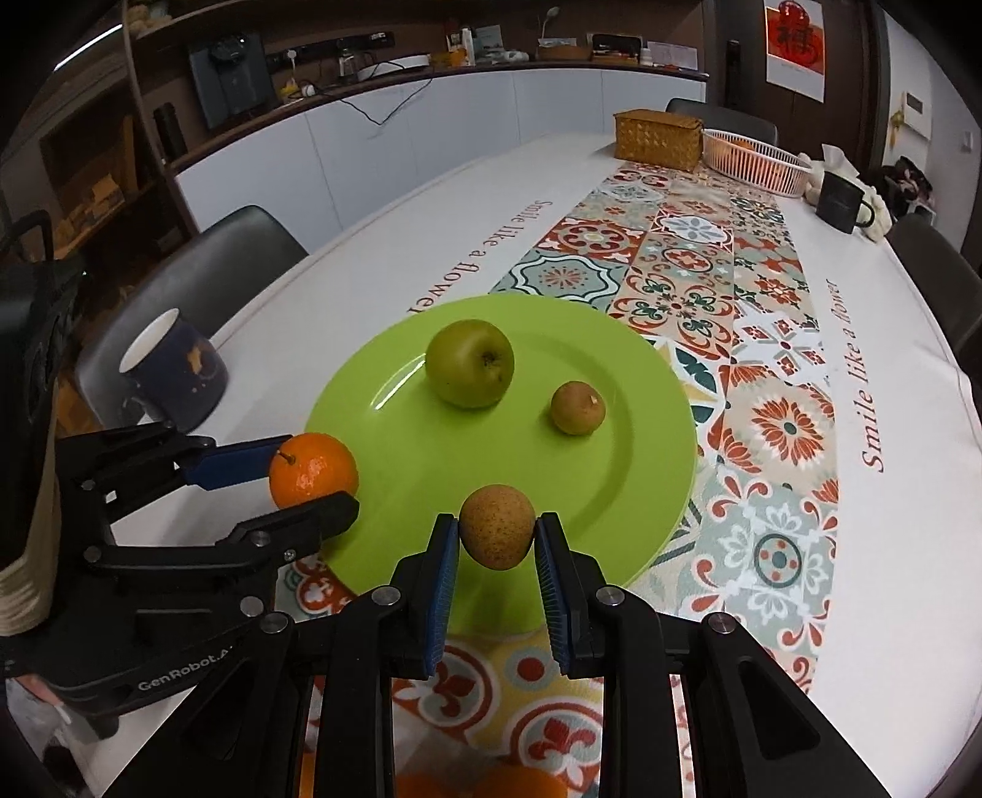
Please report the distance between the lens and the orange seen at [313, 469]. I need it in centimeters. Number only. 14.4
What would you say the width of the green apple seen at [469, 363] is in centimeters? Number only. 4.8
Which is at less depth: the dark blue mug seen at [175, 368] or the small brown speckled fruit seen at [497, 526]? small brown speckled fruit
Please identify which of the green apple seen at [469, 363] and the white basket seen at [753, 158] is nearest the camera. green apple
